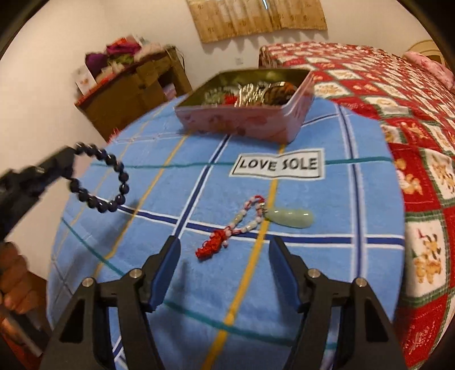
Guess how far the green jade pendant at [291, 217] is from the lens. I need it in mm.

Estimated at 133 mm.

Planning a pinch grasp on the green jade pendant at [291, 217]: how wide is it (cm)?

1.5 cm wide.

